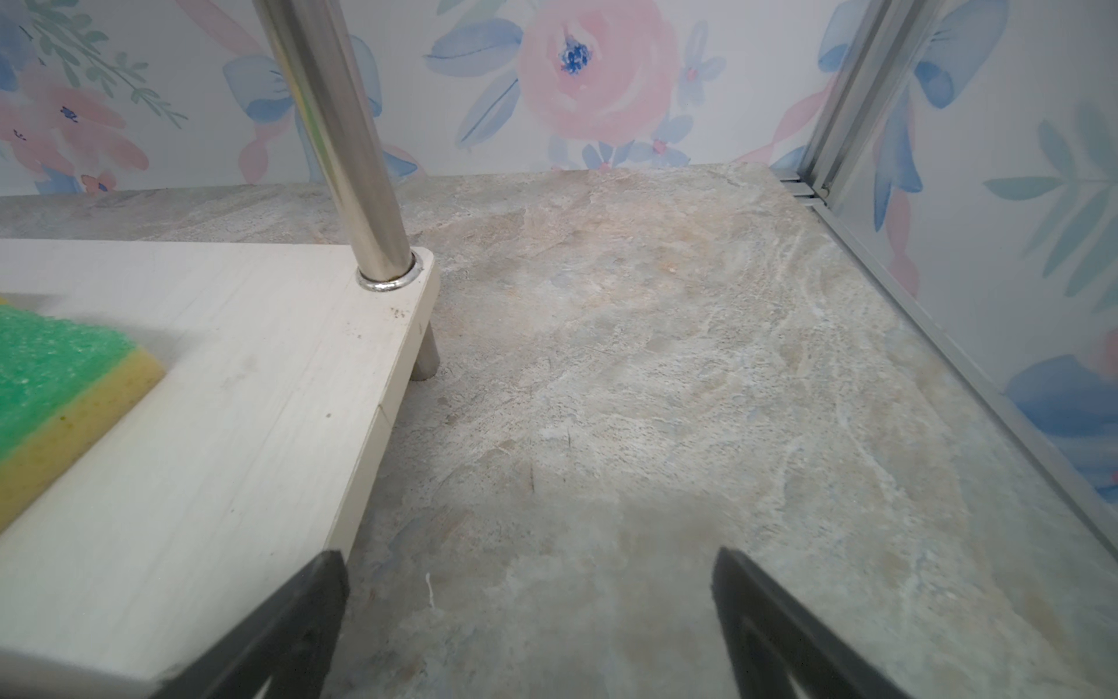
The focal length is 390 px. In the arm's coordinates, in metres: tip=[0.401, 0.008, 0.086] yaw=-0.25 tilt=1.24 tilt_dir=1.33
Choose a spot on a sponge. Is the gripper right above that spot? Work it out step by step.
Sponge: at (75, 372)
Going straight down, the gripper lands at: (531, 639)
Error right in the picture ~ -0.144 m
Error up in the picture ~ 0.055 m
Picture right, in the arm's axes = (cos(yaw), sin(yaw)) = (cos(-0.25), sin(-0.25)) = (0.969, -0.247)
Picture up, in the arm's axes = (-sin(yaw), cos(yaw)) = (0.247, 0.969)
Move = error right * picture right + error up * picture up = -0.144 * (0.969, -0.247) + 0.055 * (0.247, 0.969) = (-0.126, 0.089) m
New position = tip + move = (0.401, 0.008) + (-0.126, 0.089) = (0.275, 0.097) m
Length of the move = sqrt((-0.126)**2 + 0.089**2) = 0.154 m
Lined up (within 0.02 m)? 0.154 >= 0.02, so no
